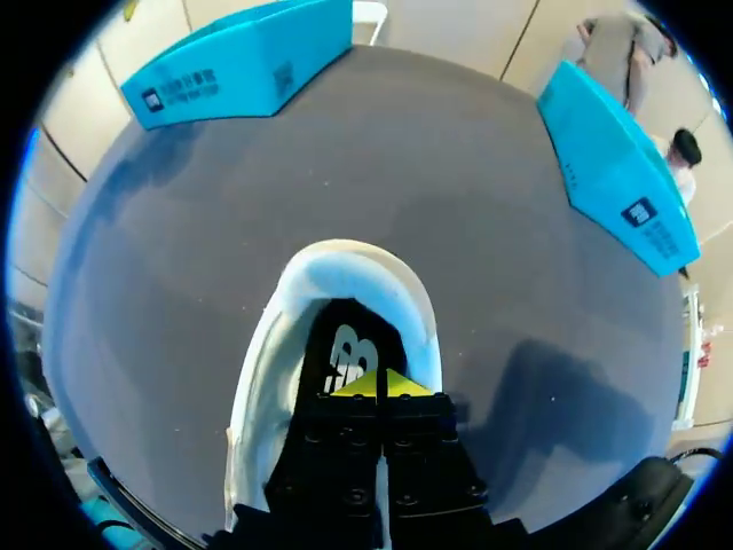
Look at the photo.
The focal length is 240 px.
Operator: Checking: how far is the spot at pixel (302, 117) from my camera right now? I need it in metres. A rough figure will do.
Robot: 0.23m.
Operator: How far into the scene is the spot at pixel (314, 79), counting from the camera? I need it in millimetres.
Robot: 265mm.
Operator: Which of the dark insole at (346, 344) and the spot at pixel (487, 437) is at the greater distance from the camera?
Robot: The spot at pixel (487, 437).
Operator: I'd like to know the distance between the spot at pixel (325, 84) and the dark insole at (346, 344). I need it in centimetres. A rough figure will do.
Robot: 36cm.
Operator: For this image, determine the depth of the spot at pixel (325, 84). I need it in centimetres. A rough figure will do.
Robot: 26cm.
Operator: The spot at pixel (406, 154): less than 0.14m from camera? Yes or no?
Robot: No.
